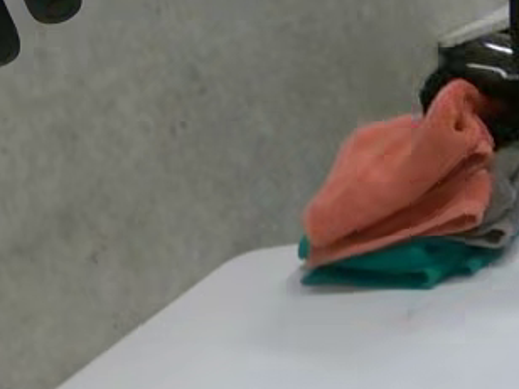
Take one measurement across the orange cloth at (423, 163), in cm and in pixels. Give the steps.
Real size: about 16.8 cm
Endpoints: (320, 188), (492, 148)
Apparent size = sqrt((492 - 320)^2 + (188 - 148)^2) = 177 px
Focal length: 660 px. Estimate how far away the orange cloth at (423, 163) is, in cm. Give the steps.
Depth = focal length * real size / apparent size = 660 * 16.8 / 177 = 62.6 cm
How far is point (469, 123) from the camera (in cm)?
56.3
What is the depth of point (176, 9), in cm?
98.0
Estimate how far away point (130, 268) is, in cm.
85.0
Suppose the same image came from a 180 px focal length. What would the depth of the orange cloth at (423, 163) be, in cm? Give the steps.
Depth = focal length * real size / apparent size = 180 * 16.8 / 177 = 17.1 cm
